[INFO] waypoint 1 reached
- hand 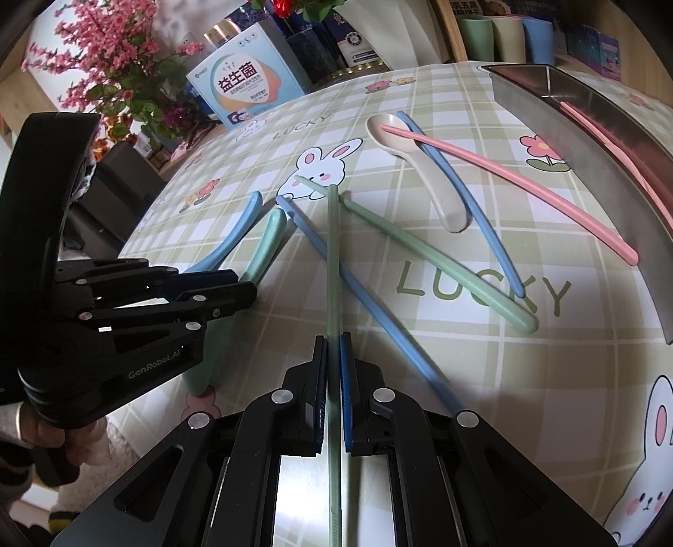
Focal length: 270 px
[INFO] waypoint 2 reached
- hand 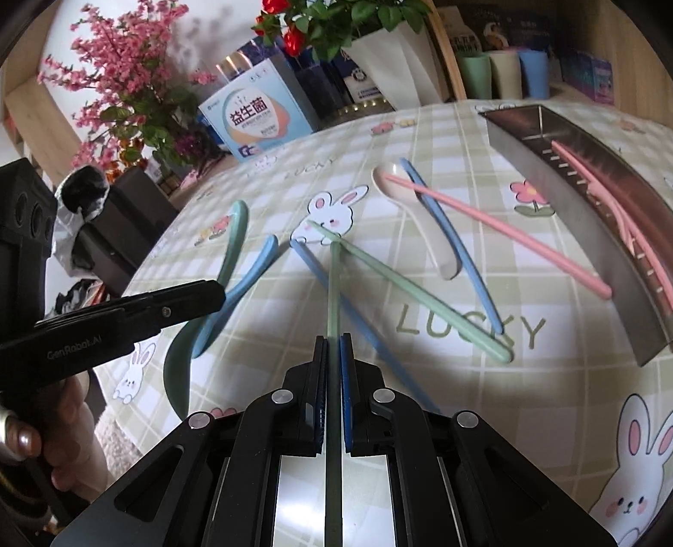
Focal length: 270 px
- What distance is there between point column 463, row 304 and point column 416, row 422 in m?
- ~0.104 m
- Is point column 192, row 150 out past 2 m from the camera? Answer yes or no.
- no
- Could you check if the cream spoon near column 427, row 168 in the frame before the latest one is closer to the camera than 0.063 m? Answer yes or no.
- no
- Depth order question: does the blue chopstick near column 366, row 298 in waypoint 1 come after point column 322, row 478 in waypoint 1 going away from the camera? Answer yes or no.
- yes
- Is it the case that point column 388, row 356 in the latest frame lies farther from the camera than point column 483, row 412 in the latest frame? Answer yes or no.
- yes
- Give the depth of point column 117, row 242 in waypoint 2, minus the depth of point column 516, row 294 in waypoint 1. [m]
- 0.494 m
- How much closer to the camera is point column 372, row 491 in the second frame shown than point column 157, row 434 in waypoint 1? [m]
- 0.042 m
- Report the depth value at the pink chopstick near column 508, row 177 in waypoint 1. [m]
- ~0.137 m
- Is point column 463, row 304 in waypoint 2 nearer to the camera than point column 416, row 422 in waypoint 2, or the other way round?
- point column 416, row 422 in waypoint 2
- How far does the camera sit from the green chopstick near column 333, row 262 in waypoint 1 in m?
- ~0.151 m
